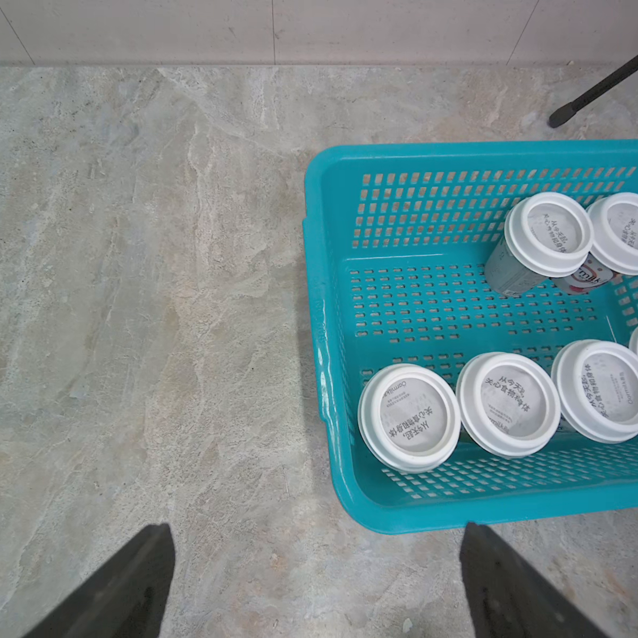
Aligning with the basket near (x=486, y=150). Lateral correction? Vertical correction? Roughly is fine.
Right: 135 millimeters and up: 81 millimeters.
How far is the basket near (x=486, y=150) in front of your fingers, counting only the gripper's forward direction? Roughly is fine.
About 258 millimeters.
